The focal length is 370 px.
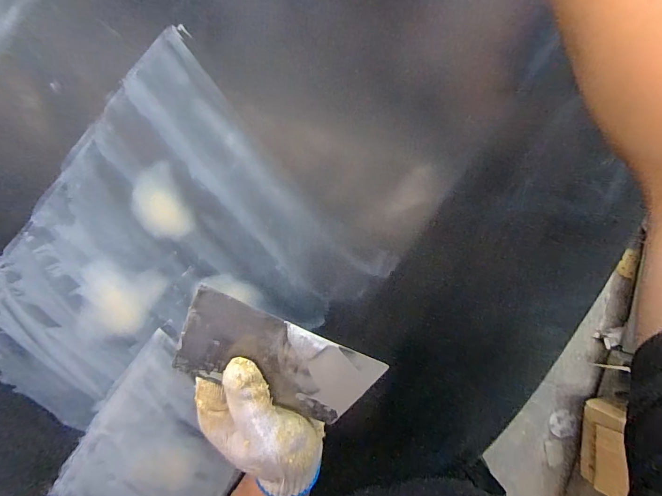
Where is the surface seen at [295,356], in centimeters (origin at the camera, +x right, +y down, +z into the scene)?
(-2.4, 7.2, 24.4)

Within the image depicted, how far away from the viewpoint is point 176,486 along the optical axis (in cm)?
39.1

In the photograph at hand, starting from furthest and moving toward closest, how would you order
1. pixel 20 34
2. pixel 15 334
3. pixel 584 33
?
pixel 15 334 → pixel 20 34 → pixel 584 33

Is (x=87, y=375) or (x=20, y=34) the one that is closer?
(x=20, y=34)

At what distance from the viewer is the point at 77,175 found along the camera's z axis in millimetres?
315

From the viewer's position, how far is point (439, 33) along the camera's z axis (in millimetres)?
323

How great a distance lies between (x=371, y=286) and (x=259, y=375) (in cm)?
15.4

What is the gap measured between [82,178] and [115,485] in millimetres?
319

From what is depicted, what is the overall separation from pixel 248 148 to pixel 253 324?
0.172 meters

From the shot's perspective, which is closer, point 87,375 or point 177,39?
point 177,39

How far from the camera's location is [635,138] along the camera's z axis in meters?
0.208

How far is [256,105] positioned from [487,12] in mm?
206

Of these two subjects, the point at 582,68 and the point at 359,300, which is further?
the point at 359,300

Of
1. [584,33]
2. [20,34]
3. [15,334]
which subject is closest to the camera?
[584,33]

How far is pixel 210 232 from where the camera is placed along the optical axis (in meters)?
0.338

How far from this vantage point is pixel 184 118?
12.61 inches

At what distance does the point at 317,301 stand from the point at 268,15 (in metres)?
0.259

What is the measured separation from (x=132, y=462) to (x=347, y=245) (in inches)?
12.54

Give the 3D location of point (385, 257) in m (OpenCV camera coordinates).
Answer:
(0.051, 0.009, 0.355)

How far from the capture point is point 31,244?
321 millimetres

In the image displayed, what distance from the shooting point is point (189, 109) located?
0.320m

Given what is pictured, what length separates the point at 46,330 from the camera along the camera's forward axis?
0.341 m

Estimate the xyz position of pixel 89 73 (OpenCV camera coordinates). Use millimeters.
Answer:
(-206, -149, 304)
